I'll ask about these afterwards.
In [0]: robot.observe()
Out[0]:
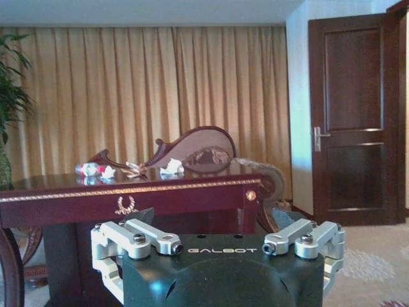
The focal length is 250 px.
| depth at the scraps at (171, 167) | 1.19 meters |
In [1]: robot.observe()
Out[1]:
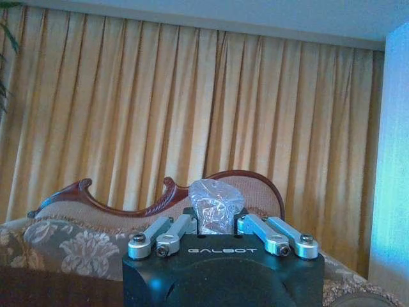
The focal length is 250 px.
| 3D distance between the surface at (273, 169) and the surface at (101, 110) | 1.66 meters |
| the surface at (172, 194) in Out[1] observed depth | 1.71 meters |
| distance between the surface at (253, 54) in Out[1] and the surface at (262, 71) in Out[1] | 0.18 meters |
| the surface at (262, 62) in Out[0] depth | 3.29 meters |
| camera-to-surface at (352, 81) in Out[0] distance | 2.35 meters |
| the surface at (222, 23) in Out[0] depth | 3.01 meters |
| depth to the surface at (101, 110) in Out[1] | 2.25 meters |
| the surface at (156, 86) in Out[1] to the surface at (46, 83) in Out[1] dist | 1.00 meters |
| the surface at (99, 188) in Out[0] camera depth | 1.03 meters |
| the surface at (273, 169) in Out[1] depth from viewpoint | 2.30 meters |
